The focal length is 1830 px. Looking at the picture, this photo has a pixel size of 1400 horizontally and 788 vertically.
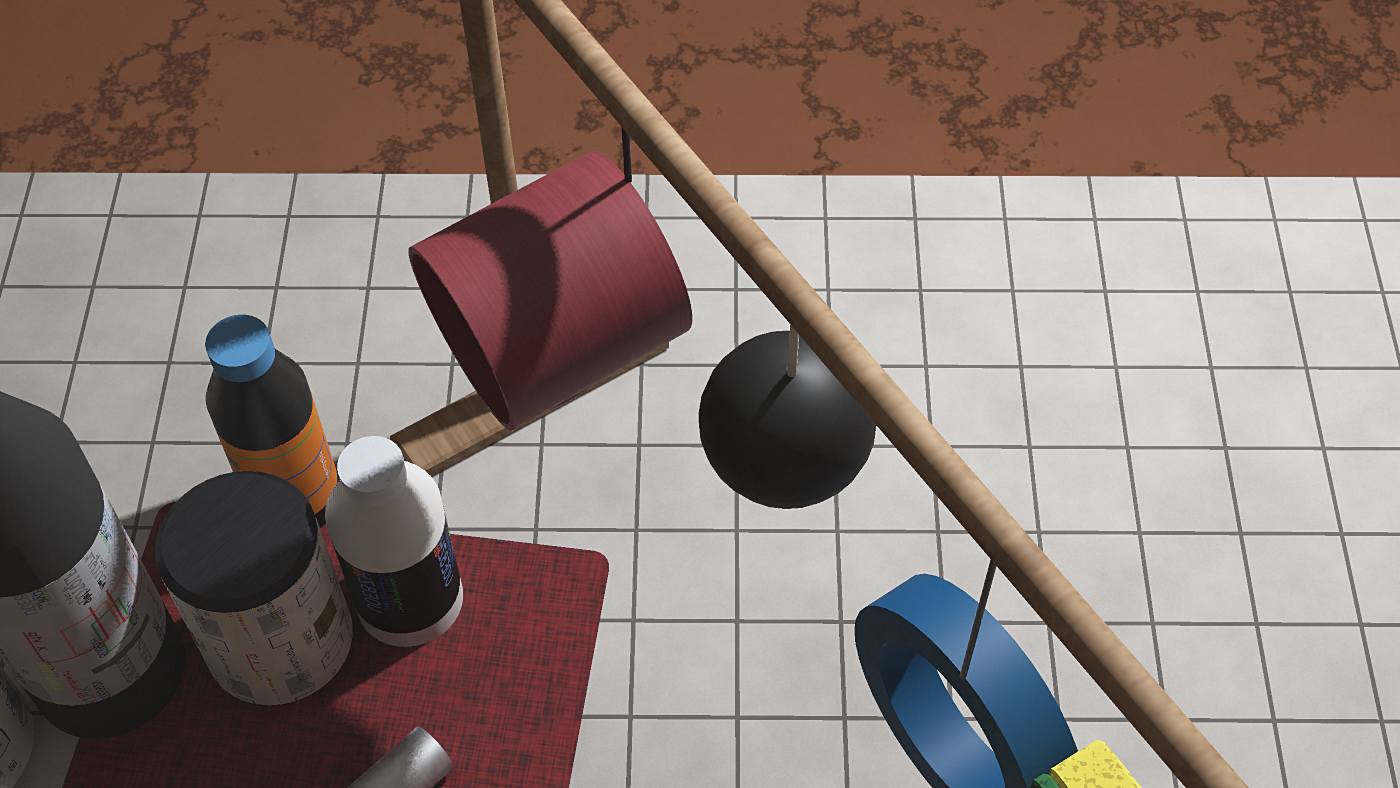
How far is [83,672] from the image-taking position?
84.5 cm

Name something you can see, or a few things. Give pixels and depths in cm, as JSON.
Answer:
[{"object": "ball", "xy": [782, 425], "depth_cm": 65.4}]

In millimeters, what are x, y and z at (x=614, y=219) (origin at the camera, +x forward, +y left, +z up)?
(703, 33, 67)

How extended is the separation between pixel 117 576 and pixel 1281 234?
0.677 m

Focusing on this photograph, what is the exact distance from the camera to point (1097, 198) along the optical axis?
1.093 m

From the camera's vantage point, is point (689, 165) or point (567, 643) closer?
point (689, 165)

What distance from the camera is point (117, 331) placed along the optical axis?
104.2 cm

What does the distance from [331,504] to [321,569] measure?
3.1 cm

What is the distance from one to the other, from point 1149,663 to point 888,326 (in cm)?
24.1

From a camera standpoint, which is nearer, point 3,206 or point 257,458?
point 257,458

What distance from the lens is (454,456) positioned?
0.984 meters

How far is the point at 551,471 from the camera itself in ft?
3.244

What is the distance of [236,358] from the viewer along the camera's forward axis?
33.61 inches

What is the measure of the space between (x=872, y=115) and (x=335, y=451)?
48.87 inches

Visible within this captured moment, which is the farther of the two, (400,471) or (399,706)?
(399,706)

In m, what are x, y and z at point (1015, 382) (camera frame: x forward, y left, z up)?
(1.020, -0.175, 0.006)

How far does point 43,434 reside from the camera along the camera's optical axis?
0.756m

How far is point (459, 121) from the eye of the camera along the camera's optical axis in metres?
2.116
